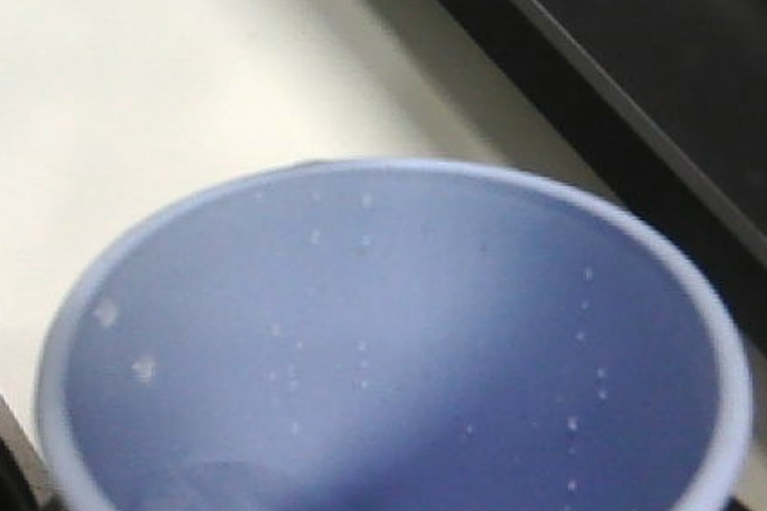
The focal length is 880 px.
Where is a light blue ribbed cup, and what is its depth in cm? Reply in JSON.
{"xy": [394, 425], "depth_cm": 14.3}
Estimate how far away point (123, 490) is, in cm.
10.5
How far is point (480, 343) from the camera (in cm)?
13.4
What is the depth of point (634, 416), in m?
0.115
